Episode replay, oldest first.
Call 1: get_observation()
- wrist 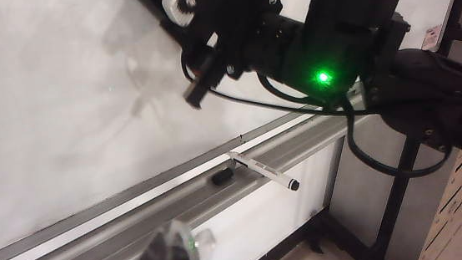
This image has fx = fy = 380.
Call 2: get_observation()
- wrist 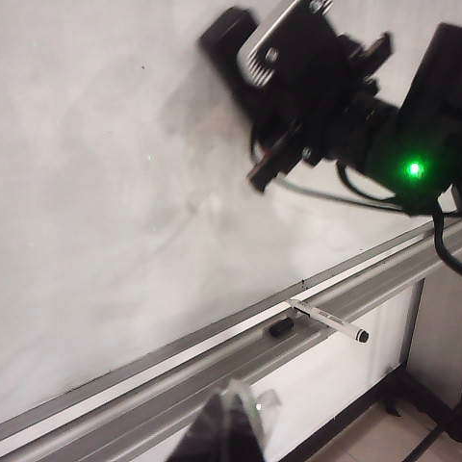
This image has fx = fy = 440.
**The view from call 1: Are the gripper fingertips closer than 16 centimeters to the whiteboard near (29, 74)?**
no

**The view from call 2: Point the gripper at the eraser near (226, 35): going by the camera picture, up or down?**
up

